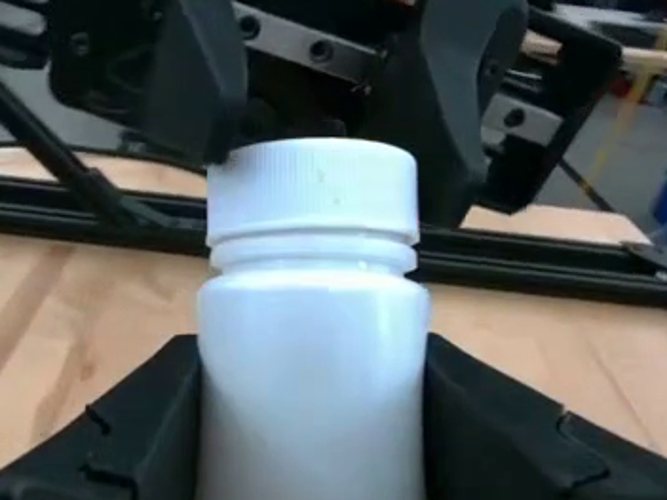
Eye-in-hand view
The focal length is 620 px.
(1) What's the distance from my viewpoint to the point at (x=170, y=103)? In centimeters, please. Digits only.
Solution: 9.9
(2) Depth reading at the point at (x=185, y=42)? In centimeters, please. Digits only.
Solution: 9.3
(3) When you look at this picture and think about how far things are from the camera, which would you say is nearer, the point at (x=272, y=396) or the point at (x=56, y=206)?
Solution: point at (x=272, y=396)
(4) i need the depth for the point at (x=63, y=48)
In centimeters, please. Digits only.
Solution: 13.7
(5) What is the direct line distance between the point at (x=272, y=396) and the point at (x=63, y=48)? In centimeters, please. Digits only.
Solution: 10.2
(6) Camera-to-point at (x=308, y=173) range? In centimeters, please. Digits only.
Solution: 8.8
